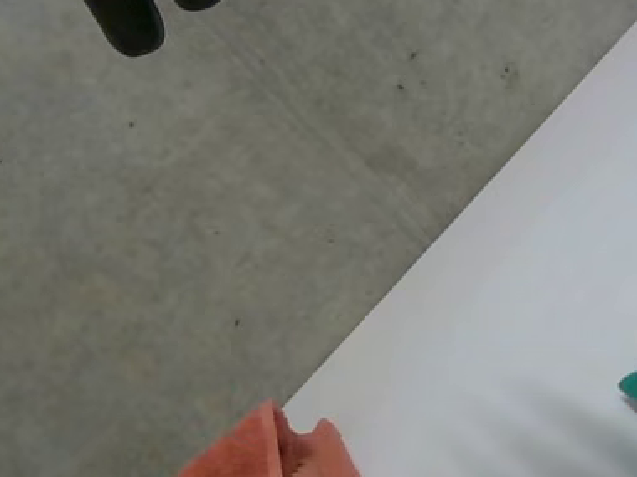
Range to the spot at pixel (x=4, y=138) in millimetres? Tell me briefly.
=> The spot at pixel (x=4, y=138) sits about 654 mm away.
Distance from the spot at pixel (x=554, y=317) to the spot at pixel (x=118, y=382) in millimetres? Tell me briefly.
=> It's about 449 mm.
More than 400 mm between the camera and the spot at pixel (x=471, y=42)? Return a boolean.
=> True
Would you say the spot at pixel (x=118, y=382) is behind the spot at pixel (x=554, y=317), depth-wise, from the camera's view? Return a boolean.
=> True
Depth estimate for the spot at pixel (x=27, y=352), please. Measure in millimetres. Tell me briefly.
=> Roughly 674 mm from the viewpoint.
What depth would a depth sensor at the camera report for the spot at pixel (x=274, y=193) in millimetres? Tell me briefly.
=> Depth: 709 mm.
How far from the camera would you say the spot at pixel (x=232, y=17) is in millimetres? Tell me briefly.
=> It's about 685 mm away.
